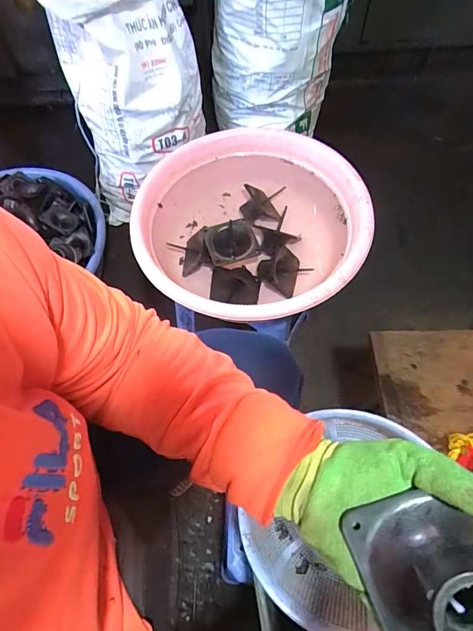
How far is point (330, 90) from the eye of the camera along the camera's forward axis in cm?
189.9

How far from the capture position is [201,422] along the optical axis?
30.3 cm

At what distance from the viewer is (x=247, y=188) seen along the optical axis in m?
0.834

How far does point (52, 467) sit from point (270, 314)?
46.0 cm

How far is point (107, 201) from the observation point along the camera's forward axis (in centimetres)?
141.8

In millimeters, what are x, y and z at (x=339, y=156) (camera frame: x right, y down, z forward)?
(199, -310, 778)

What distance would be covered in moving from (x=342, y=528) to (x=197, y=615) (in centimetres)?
88.4

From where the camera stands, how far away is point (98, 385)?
313mm

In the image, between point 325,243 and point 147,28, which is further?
point 147,28

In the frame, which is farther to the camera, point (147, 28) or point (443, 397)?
point (147, 28)

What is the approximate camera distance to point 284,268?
0.757 m

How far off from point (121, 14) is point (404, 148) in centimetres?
102.0

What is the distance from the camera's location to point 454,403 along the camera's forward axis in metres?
0.703

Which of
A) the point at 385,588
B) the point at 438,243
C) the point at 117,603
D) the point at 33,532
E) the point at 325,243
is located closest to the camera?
the point at 33,532

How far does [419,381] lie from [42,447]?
0.670 meters

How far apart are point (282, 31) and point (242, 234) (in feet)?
2.626

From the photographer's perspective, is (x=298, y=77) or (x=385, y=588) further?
(x=298, y=77)

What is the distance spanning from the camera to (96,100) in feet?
3.962

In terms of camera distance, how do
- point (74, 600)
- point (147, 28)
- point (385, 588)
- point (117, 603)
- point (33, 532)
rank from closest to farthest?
point (33, 532), point (74, 600), point (385, 588), point (117, 603), point (147, 28)

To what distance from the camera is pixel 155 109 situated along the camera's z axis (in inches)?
45.99

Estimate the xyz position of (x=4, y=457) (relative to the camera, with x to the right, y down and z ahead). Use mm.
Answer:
(-106, 65, 174)

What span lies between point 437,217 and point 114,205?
121.8 cm

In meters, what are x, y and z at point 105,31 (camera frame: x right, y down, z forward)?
(-0.349, -0.754, 1.025)
